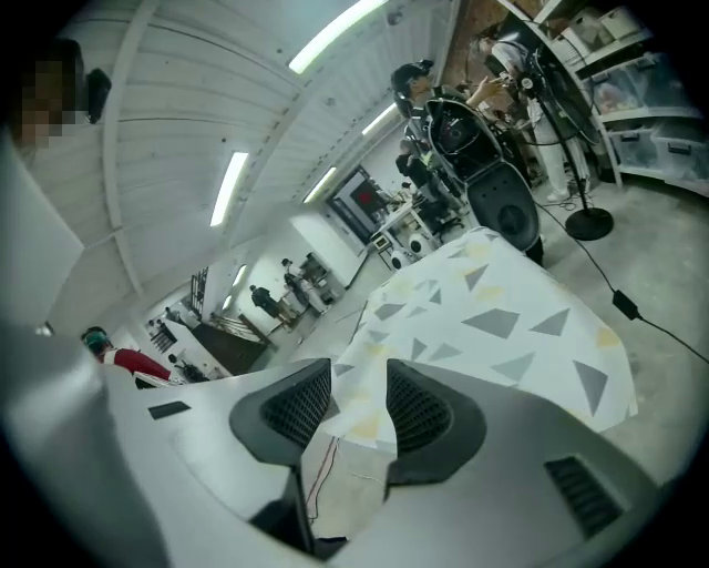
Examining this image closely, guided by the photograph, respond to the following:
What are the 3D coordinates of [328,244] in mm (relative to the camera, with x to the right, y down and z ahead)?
(-800, -996, 4779)

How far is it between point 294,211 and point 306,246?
116.4cm

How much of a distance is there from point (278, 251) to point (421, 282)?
15.682 ft

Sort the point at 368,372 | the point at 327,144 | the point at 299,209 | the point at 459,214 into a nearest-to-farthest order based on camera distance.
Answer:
the point at 368,372 < the point at 459,214 < the point at 327,144 < the point at 299,209

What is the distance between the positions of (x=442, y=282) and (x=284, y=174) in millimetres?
3954

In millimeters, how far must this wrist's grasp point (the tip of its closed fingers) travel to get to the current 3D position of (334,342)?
2608

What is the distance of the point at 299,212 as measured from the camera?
4564 mm

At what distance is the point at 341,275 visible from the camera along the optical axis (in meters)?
4.486

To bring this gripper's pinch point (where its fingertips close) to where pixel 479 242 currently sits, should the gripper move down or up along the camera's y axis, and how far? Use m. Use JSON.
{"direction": "up", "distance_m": 0.180}

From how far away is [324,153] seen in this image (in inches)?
139.37

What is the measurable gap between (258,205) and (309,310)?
2940 mm

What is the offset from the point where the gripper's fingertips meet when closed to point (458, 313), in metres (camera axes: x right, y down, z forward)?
(0.253, 0.030, 0.257)

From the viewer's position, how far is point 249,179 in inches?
92.43

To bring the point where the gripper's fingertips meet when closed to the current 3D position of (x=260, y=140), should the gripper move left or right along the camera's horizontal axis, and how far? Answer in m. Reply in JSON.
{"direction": "left", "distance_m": 1.400}

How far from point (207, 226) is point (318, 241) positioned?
8.886 feet

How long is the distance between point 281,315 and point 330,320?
2.081 metres

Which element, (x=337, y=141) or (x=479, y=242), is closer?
(x=479, y=242)

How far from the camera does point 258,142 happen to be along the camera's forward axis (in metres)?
1.871

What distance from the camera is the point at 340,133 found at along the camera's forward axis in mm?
3173

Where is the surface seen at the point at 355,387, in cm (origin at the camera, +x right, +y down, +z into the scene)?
(-0.2, 28.3, 39.2)

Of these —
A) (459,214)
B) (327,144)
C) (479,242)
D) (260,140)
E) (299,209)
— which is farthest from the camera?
(299,209)

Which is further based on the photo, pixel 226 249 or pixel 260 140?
pixel 226 249

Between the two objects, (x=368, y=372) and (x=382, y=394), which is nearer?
(x=382, y=394)

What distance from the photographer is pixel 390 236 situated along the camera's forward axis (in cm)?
253.7

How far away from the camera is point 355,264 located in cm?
528.1

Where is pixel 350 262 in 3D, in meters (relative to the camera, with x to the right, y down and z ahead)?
(-0.167, -0.513, 5.167)

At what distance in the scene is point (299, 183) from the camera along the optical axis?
4040 mm
